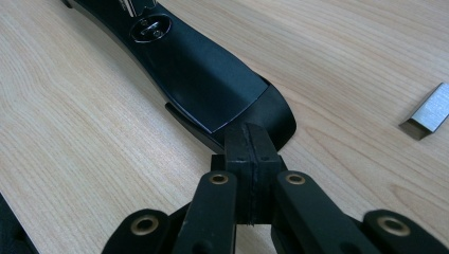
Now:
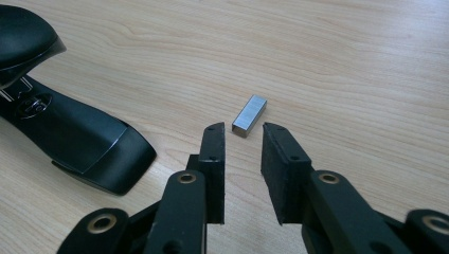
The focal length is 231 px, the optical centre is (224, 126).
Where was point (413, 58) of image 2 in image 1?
out of view
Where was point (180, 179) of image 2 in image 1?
on the gripper
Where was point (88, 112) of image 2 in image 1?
[216, 52]
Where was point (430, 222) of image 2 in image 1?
on the gripper
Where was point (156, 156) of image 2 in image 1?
[295, 130]
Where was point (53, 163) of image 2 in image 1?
[168, 106]
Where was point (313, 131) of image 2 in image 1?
out of view
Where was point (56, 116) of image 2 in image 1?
[176, 49]
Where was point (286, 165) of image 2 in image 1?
on the gripper
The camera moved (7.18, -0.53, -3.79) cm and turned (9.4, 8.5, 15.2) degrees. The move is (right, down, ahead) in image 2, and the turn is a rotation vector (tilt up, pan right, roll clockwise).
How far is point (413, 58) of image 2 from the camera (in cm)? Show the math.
Match in image 1: out of view, so can't triangulate
Depth ≈ 22.2 cm
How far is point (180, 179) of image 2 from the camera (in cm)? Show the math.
Match in image 1: it moves with the camera, so can't triangulate
Depth ≈ 6.9 cm
